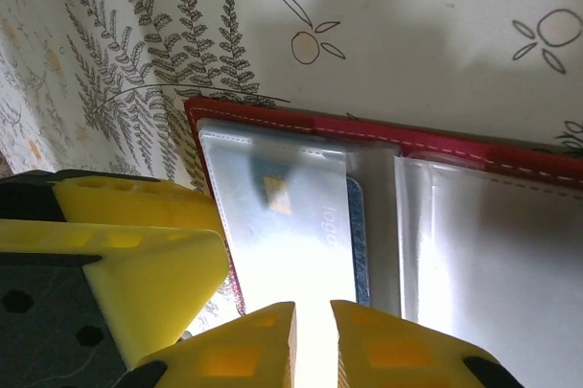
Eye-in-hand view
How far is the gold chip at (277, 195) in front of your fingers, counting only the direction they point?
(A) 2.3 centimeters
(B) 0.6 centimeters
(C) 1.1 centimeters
A
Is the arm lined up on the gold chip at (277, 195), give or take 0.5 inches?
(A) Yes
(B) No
B
